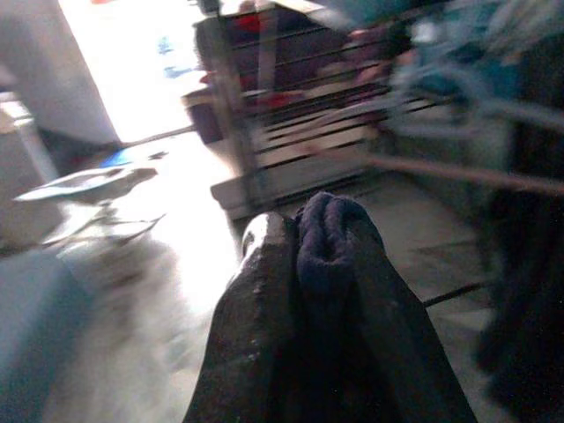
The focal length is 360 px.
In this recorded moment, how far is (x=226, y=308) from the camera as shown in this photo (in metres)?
0.063

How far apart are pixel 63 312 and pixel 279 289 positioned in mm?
200

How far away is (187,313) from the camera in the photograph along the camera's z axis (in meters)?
1.077

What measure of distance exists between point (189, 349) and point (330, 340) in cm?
100.2

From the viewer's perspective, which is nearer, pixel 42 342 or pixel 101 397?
pixel 42 342

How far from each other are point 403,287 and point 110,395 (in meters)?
1.033

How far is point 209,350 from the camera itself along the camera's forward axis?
0.060m

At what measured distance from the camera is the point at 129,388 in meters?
0.890

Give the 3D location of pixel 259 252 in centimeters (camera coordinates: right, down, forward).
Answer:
(-0.5, 0.8, 7.1)

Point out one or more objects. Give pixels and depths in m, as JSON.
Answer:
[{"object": "dark cloth", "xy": [330, 234], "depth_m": 0.074}]

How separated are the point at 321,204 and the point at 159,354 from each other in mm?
1019

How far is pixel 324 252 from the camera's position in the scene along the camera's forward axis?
0.070 metres

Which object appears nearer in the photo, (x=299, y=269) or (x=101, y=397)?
(x=299, y=269)

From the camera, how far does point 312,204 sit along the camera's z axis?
0.088 meters

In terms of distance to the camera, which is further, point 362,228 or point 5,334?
point 5,334

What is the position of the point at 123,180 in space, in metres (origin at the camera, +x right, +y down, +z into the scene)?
(-0.659, -0.128, 1.449)

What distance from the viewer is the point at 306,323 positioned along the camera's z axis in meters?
0.062

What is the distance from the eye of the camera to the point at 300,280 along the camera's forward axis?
6.5 centimetres
